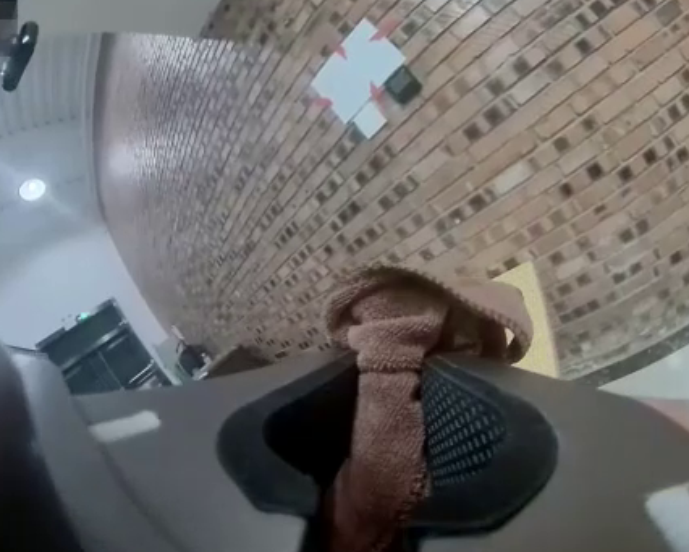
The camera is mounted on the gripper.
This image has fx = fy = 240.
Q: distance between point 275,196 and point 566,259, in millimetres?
approx. 1175 millimetres
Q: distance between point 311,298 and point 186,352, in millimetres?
approx. 2530 millimetres
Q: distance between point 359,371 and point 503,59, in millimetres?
approx. 777 millimetres
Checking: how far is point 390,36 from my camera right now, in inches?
approx. 19.9 inches
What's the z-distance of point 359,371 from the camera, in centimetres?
approx. 10.6 centimetres
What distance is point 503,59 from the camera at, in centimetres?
approx. 39.4 centimetres
